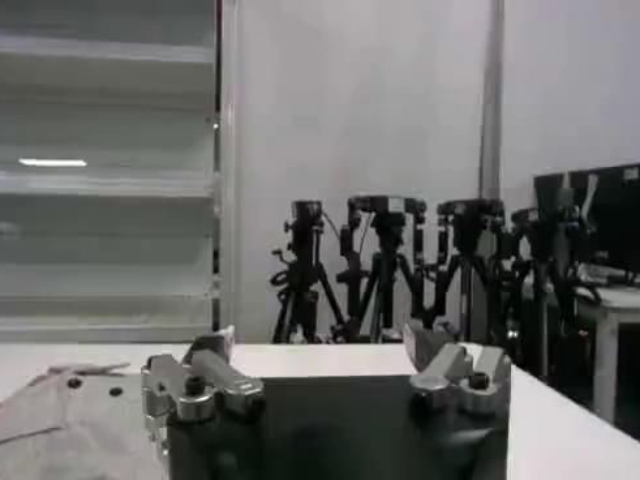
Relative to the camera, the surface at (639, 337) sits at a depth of 1.42 m.
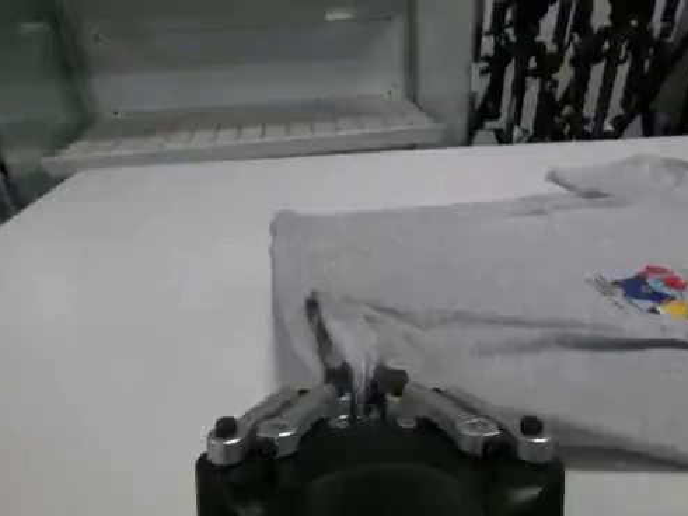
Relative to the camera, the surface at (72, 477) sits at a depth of 0.24 m.
